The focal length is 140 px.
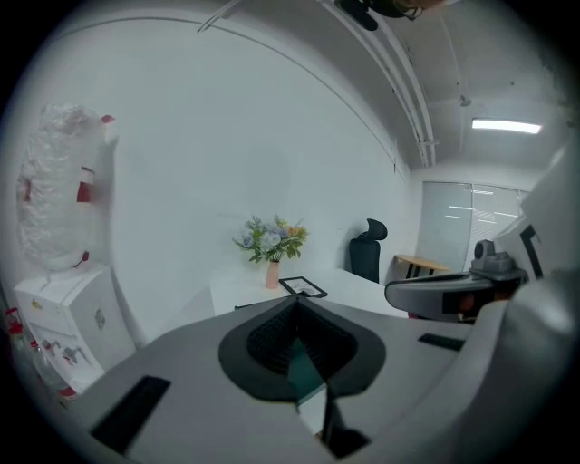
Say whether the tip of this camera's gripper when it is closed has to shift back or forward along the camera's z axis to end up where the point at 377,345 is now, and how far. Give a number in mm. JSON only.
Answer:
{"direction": "back", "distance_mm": 69}

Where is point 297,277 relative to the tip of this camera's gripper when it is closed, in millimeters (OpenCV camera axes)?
(26, 205, 624)

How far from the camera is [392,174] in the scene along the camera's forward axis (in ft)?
5.181

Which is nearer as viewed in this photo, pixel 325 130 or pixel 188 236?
pixel 188 236

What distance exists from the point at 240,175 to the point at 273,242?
1.065 ft

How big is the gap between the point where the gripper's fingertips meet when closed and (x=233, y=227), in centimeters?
52.0

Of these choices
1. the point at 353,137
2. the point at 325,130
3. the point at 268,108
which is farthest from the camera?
the point at 353,137

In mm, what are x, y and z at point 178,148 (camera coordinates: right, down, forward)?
(-423, -313, 380)

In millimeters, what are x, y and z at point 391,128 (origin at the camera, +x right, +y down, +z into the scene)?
(1549, -1595, 1528)

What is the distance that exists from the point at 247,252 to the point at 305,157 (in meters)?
0.599

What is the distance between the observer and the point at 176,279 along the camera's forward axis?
1.436 feet

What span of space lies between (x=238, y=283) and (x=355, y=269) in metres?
0.846

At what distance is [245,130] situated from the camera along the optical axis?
0.511 m

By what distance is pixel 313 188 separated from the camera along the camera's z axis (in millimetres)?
780

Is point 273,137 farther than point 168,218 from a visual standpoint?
Yes

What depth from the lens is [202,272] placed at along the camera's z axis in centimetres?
49.9

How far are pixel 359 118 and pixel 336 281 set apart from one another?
143.3cm

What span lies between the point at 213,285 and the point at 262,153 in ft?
2.048

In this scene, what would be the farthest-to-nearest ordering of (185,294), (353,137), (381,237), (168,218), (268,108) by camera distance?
(381,237)
(353,137)
(268,108)
(185,294)
(168,218)

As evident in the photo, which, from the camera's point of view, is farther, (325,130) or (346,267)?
(346,267)

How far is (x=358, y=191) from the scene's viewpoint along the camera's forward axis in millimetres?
1079

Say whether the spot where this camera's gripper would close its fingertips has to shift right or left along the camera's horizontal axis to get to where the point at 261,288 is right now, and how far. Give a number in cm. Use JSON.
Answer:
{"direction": "left", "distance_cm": 14.2}

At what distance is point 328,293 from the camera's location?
24.19 inches

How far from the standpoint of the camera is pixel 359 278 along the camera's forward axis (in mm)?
849

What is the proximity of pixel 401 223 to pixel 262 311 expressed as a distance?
2.841m

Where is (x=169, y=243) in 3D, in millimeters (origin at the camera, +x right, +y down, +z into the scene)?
(-463, 46, 414)

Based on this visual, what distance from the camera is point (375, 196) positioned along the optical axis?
4.253 feet
